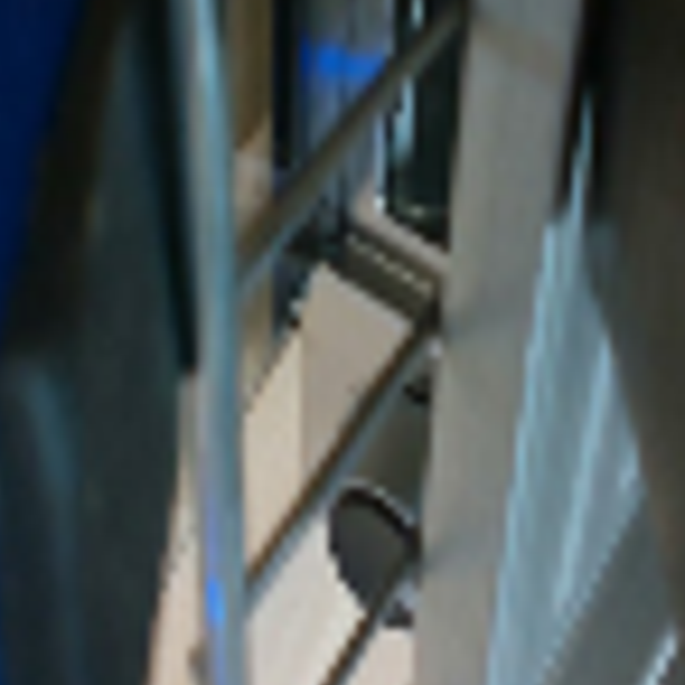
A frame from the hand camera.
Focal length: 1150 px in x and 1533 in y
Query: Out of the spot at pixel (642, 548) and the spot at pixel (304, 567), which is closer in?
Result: The spot at pixel (642, 548)
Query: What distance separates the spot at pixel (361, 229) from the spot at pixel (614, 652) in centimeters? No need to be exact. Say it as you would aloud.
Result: Ten centimetres
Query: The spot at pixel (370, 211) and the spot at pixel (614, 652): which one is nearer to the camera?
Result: The spot at pixel (614, 652)
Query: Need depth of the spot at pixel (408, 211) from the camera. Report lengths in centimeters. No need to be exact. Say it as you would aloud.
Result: Twenty-six centimetres
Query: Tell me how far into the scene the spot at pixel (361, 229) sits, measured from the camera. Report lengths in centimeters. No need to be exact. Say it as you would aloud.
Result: Twenty-six centimetres
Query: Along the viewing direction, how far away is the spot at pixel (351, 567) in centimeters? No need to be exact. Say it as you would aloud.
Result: Twenty-seven centimetres
